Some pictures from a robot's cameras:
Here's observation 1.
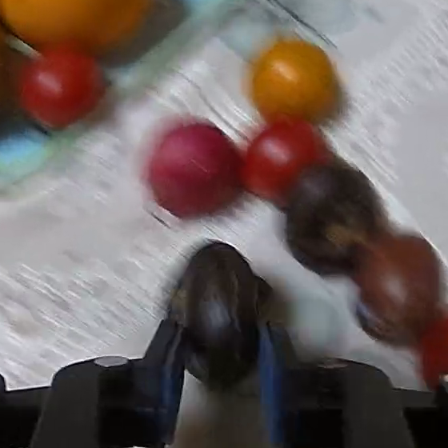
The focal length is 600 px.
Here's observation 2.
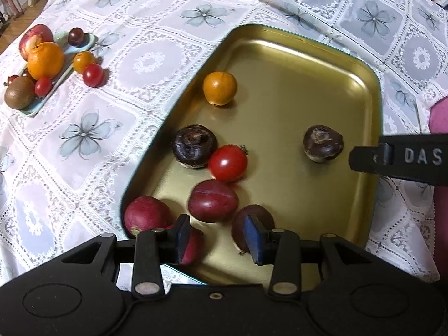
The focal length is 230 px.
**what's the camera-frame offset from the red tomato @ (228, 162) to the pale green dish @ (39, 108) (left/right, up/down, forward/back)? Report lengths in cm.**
28.9 cm to the left, 8.8 cm up, 7.7 cm forward.

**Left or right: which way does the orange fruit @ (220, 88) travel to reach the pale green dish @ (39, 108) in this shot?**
Left.

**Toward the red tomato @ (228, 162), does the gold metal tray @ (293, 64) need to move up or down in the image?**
Down.

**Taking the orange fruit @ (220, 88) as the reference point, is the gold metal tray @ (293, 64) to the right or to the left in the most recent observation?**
Right.

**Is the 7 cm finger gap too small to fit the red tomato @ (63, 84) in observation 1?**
Nope.

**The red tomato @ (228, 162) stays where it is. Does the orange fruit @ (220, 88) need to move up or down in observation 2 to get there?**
Down.

